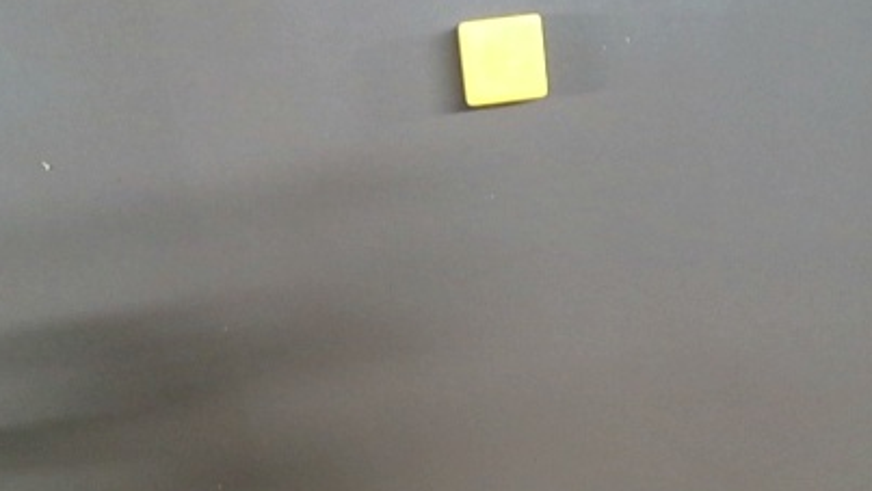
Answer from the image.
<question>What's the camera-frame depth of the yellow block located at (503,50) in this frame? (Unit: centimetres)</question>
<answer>50.8cm from the camera.</answer>
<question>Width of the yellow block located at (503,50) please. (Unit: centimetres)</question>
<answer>Around 5.0cm, I'd say.</answer>
